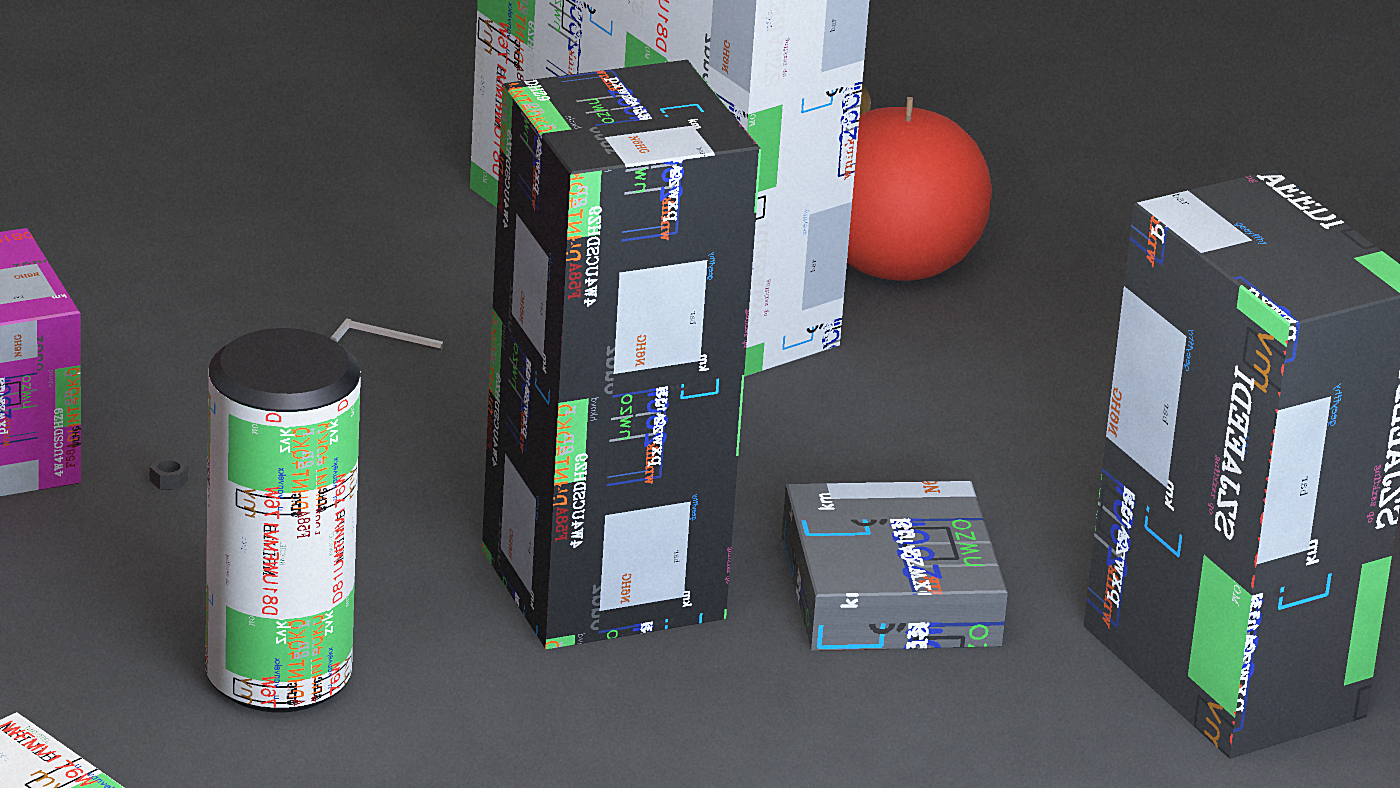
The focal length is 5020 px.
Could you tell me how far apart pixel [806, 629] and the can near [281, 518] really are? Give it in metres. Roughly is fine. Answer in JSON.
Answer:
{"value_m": 0.2}
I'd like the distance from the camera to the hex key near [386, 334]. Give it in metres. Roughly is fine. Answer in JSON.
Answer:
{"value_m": 2.0}
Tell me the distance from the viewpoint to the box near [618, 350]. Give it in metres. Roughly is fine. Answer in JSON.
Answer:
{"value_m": 1.8}
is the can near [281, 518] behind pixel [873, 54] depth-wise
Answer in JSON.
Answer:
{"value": false}
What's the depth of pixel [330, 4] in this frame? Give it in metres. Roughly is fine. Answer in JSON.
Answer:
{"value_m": 2.3}
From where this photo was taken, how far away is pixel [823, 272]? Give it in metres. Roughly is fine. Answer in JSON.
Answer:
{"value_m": 2.0}
